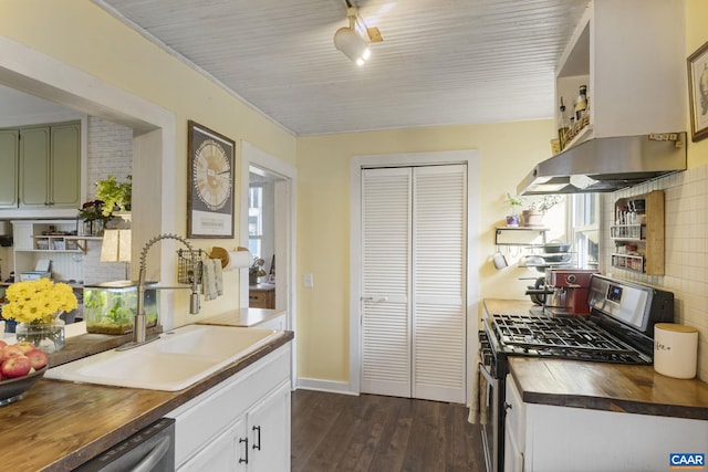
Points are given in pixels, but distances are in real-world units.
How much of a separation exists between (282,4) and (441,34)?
77 cm

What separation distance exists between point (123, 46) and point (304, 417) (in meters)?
2.73

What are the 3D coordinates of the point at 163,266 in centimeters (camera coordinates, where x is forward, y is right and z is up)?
(189, -97, -16)

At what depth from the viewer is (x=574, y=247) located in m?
2.98

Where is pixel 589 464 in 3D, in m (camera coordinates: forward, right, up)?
(1.22, 0.77, -0.75)

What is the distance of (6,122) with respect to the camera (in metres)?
3.73

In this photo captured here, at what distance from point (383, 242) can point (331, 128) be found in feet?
3.75

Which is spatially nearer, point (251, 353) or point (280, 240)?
point (251, 353)

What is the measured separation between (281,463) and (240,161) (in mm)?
1902

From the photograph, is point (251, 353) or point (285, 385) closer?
point (251, 353)

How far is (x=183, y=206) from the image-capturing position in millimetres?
2047

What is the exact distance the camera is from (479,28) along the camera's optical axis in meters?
1.77

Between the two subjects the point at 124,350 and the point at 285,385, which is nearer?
the point at 124,350

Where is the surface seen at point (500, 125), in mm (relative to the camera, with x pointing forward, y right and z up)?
(3148, 1243, 938)

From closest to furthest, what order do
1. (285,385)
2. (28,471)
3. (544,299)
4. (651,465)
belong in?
(28,471) < (651,465) < (285,385) < (544,299)

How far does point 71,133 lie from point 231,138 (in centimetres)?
213

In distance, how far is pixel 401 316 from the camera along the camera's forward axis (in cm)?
336

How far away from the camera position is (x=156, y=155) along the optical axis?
6.20 ft

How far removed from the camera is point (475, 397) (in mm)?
2219

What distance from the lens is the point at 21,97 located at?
3223 mm

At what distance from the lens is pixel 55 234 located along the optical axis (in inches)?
145

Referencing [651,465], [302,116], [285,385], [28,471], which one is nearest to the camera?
[28,471]

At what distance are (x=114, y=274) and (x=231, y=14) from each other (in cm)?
264
